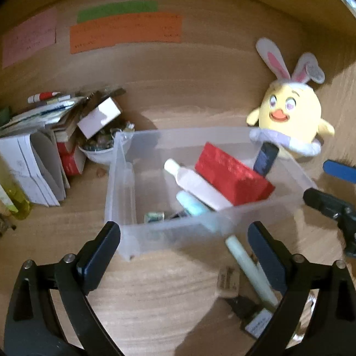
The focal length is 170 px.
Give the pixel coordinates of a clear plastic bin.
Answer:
(118, 192)

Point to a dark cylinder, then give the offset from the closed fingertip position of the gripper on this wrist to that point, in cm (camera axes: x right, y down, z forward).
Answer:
(266, 159), offset (11.3, -5.9, 7.1)

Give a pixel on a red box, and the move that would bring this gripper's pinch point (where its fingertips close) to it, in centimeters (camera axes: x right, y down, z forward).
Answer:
(230, 175), offset (7.2, -3.7, 10.7)

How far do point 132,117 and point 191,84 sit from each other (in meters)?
0.14

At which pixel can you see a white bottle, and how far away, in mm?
[197,186], 249 mm

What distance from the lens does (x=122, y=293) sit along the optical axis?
149 millimetres

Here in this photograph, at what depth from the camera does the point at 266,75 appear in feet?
1.02

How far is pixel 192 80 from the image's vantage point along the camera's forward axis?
302 mm

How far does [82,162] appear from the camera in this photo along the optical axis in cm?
28.0

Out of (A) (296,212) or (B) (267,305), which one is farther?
(A) (296,212)

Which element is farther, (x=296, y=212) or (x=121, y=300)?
(x=296, y=212)

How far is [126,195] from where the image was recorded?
0.731 feet

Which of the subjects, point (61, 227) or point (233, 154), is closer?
point (61, 227)

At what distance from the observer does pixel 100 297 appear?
0.465 feet

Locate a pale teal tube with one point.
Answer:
(195, 211)

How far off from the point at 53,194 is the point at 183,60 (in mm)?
327

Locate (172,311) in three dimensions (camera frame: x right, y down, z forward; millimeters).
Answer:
(-7, 142, 138)

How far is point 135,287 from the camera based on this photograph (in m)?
0.16

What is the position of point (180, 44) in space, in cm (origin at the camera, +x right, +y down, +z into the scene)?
(0.1, -25.1, 24.3)

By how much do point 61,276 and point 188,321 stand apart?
146 millimetres

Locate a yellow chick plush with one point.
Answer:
(291, 121)

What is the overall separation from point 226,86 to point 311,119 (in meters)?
0.20

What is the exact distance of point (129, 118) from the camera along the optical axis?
326mm
